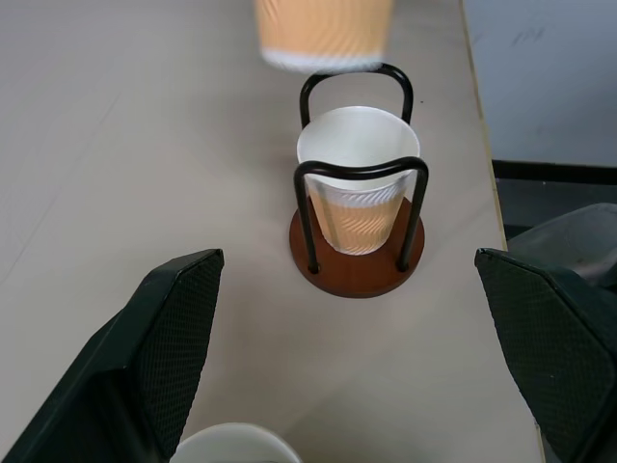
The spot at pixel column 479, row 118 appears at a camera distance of 36.3 cm.
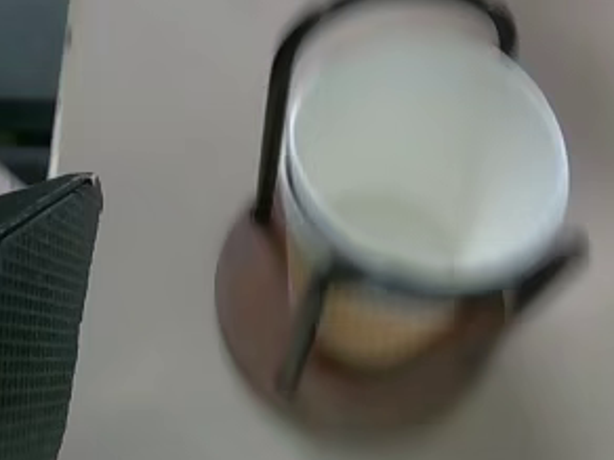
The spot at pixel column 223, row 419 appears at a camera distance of 29.0 cm.
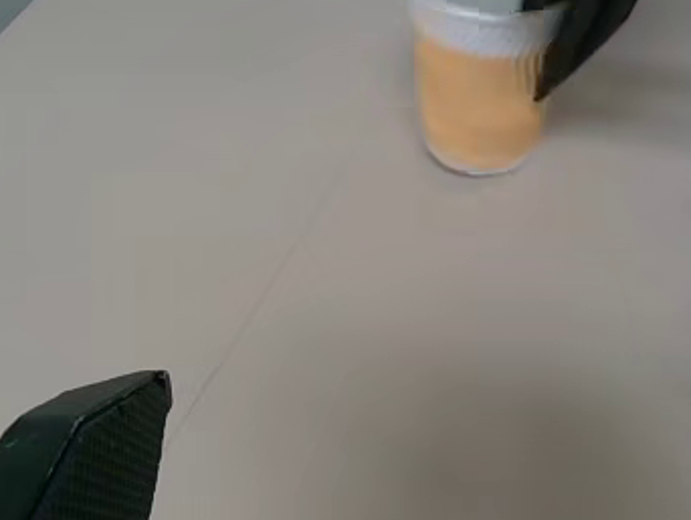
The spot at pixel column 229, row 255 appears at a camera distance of 39.7 cm.
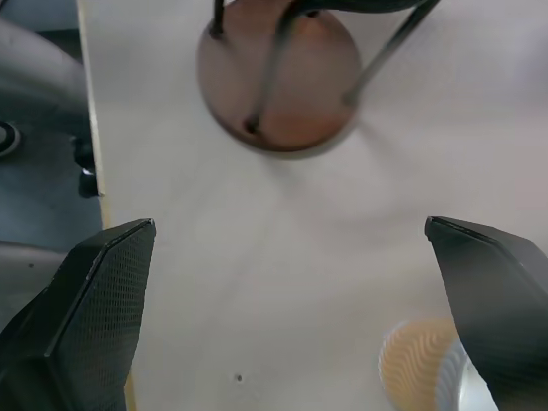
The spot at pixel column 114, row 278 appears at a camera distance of 7.5 cm.
